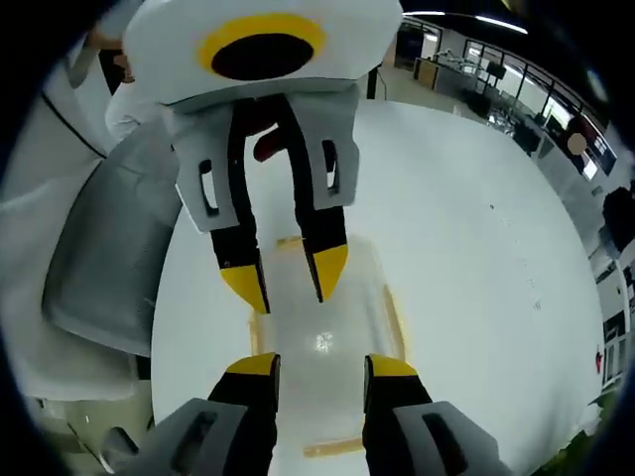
What's the depth to point (311, 329)?
(A) 5.3 centimetres
(B) 10.7 centimetres
(C) 2.7 centimetres
(D) 21.4 centimetres
D
depth of point (409, 271)
(A) 24.4 centimetres
(B) 44.3 centimetres
(C) 80.4 centimetres
(D) 146.1 centimetres
A
What is the depth value of point (429, 289)?
(A) 23.1 centimetres
(B) 71.8 centimetres
(C) 40.7 centimetres
(D) 13.1 centimetres
A
Which of point (326, 404) or point (158, 153) is the shorter distance from the camera?
(A) point (158, 153)
(B) point (326, 404)
B
quick check: point (434, 196) or point (342, 324) closer to cam?
(A) point (434, 196)
(B) point (342, 324)
B
